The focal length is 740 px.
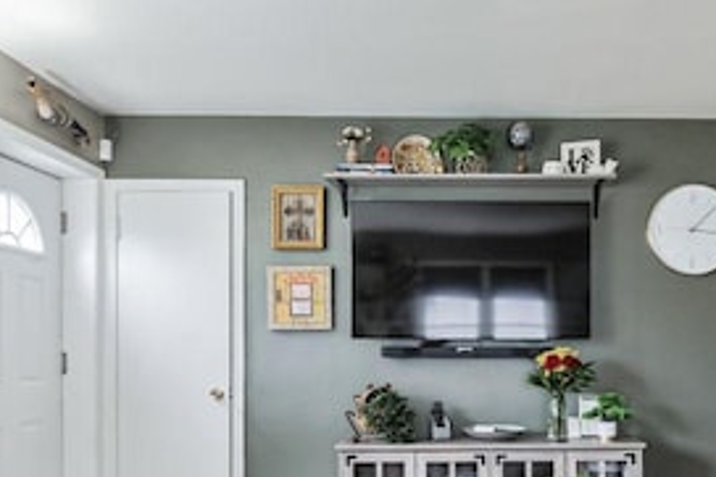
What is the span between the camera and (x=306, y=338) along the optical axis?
4.10 meters

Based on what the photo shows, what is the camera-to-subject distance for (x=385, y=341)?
157 inches

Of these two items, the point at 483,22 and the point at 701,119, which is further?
the point at 701,119

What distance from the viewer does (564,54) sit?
10.4 feet

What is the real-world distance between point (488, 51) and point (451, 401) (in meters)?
1.83

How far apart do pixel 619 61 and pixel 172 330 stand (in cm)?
267

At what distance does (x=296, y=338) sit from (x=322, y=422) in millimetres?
482

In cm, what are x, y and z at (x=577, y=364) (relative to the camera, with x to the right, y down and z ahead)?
(112, 64, 359)

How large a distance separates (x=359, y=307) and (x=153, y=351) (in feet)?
3.73

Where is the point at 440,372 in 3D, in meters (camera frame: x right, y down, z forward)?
(0.47, 0.74, 3.98)

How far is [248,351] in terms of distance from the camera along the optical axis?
413 cm

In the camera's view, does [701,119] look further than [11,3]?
Yes

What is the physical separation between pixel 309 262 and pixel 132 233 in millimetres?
951

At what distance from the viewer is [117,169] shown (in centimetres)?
436

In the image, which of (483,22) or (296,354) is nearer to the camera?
(483,22)

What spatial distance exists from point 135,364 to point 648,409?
279 centimetres

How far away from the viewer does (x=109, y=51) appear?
136 inches

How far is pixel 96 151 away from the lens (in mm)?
4281

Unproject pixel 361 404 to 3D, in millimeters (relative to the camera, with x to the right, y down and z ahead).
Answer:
(36, 867, 3805)

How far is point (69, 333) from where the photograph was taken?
13.6 ft

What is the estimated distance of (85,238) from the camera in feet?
13.8
